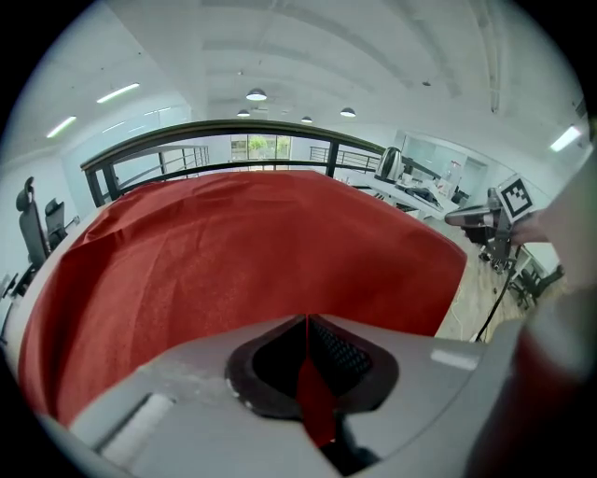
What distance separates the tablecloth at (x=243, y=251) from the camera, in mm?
Maybe 187 millimetres.
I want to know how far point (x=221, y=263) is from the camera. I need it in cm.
Around 16.7 centimetres.
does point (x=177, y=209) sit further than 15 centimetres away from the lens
Yes
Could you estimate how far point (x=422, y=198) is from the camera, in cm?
Roughly 55.8 centimetres from the viewpoint.
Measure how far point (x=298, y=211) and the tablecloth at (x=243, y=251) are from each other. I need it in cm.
Somewhere around 14.6 centimetres.
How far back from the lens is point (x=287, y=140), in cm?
Point (x=287, y=140) sits about 653.2 centimetres away.
